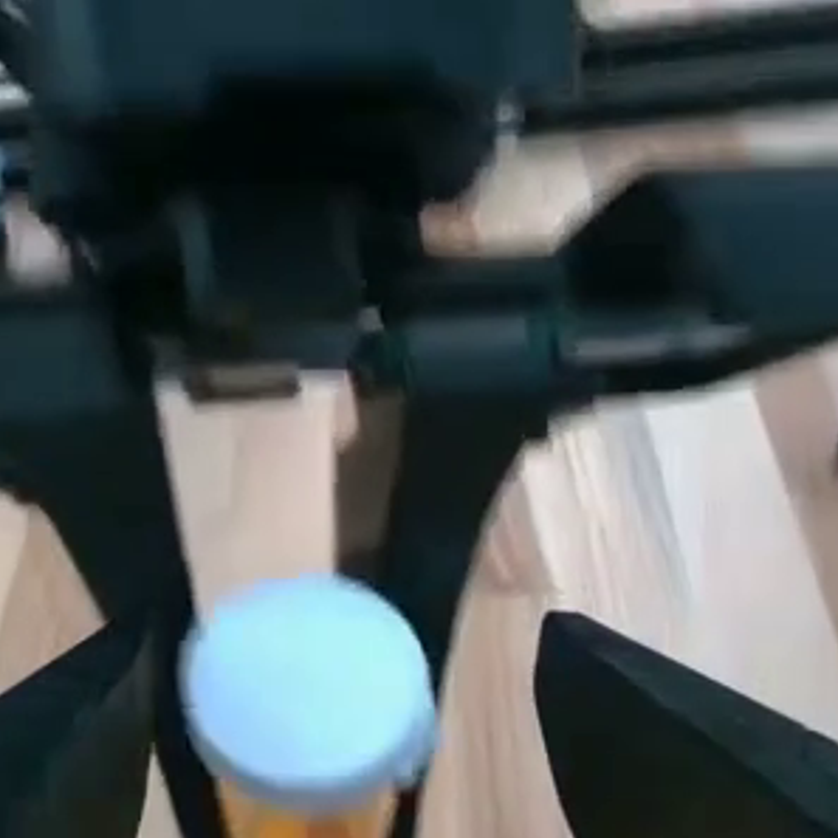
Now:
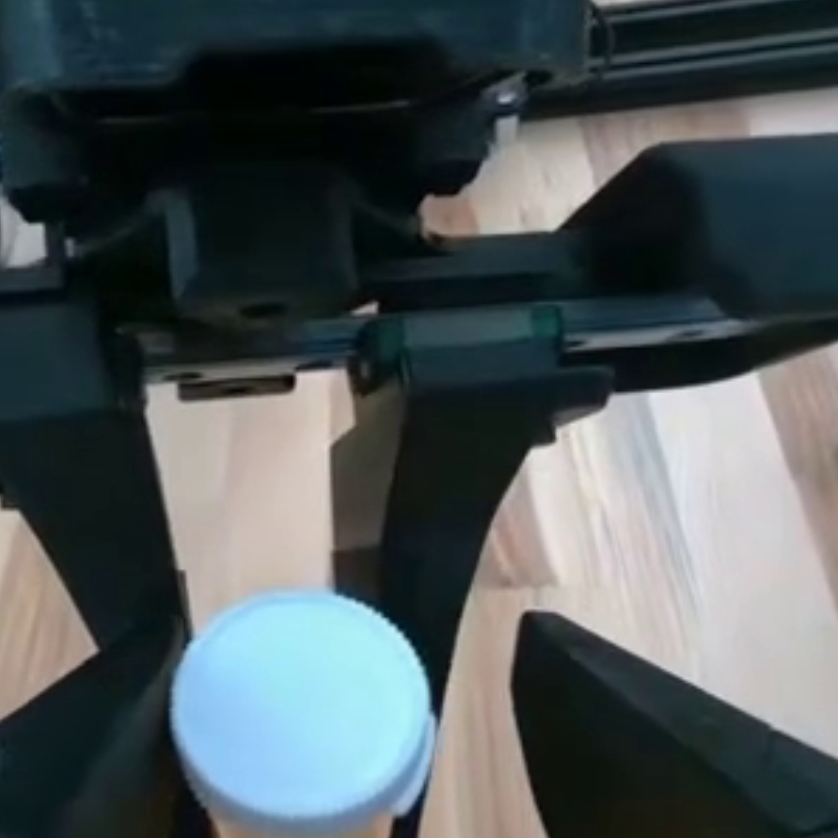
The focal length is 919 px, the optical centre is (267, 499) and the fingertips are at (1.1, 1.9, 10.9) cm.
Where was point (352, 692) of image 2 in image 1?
[354, 670]
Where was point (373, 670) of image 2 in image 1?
[374, 650]
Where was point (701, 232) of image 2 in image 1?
[688, 246]
